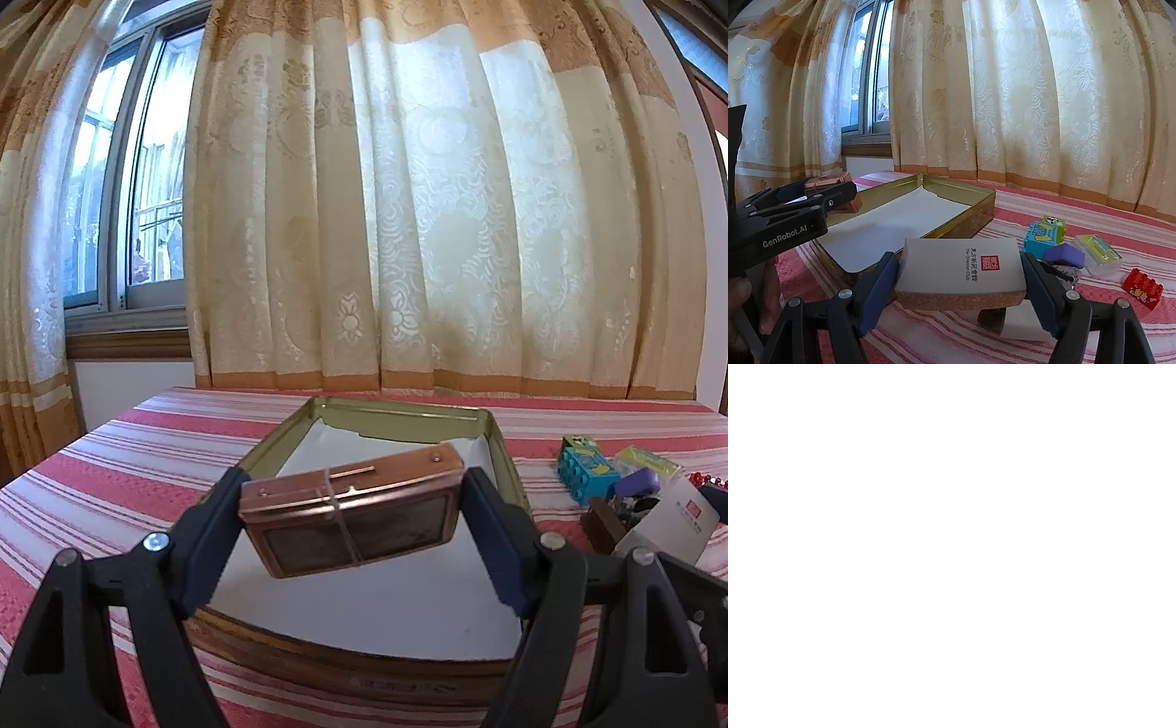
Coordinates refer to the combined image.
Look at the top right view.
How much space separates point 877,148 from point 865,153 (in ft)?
0.311

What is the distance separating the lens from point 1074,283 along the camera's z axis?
0.149 m

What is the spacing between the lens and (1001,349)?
0.109 meters

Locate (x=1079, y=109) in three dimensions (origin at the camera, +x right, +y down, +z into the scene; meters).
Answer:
(0.330, -0.202, 0.407)

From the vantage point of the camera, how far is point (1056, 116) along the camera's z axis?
43.3cm

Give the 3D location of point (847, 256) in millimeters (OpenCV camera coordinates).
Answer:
(-141, 95, 218)

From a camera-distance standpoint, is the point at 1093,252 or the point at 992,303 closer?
the point at 992,303

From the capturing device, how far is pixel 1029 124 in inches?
18.97

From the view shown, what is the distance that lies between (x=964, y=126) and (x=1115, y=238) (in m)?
0.490

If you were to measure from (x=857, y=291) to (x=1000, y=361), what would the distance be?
0.410ft

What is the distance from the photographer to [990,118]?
0.509 meters

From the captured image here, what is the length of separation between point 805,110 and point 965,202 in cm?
113.5

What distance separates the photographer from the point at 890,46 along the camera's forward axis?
0.585m

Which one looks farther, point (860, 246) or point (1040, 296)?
point (860, 246)

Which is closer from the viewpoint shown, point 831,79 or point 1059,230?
point 1059,230

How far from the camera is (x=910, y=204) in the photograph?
0.388 metres

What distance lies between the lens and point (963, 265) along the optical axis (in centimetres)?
10.5
